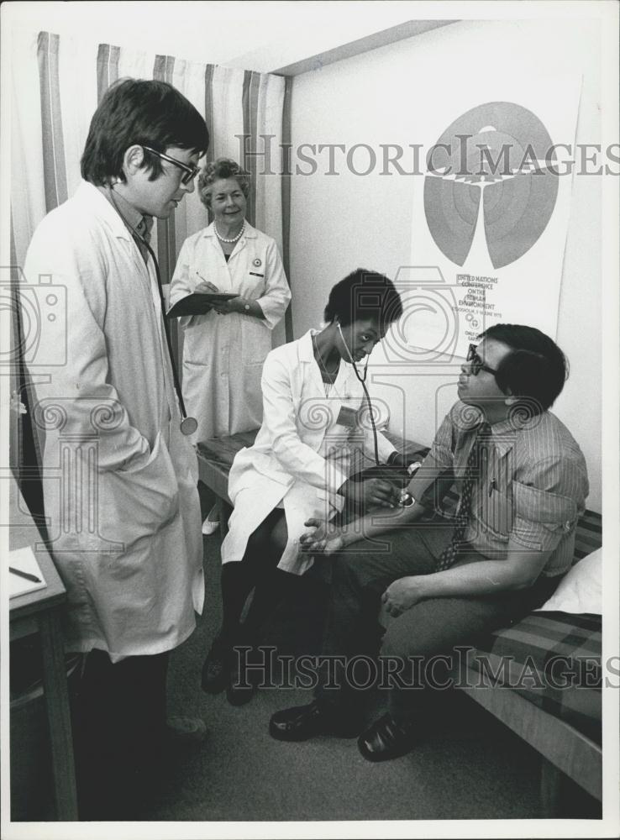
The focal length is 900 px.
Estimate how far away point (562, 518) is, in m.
2.033
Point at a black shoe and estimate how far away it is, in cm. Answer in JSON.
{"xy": [312, 723], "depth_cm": 211.1}
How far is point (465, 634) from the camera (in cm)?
208.8
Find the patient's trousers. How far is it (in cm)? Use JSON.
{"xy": [413, 627], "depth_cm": 211.9}
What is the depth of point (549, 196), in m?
1.990
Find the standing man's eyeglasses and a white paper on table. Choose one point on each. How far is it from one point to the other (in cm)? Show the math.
Standing man's eyeglasses: at (179, 164), depth ≈ 197.5 cm
White paper on table: at (27, 566), depth ≈ 194.6 cm
Offset across the image ≈ 93.3 cm
Depth offset = 197.5 − 194.6 = 2.9 cm
Straight-line distance = √(offset across the image² + depth offset²) = √(93.3² + 2.9²) = 93.3 cm
